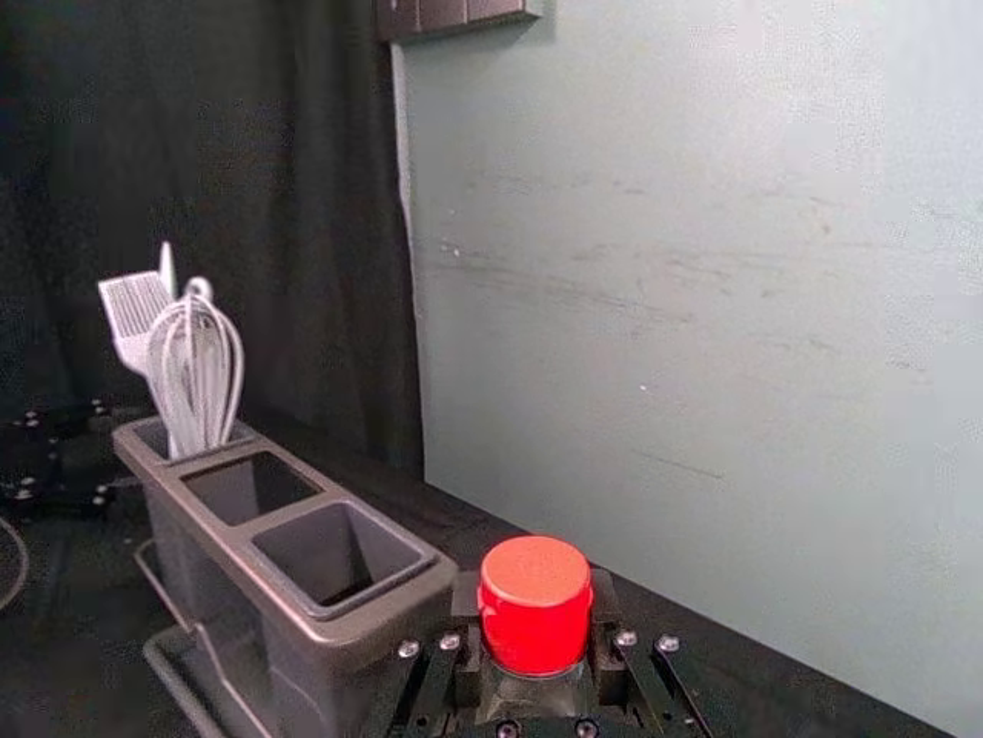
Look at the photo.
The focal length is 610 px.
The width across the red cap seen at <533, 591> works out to 2.4 centimetres.
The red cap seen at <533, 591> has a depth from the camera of 12.9 centimetres.
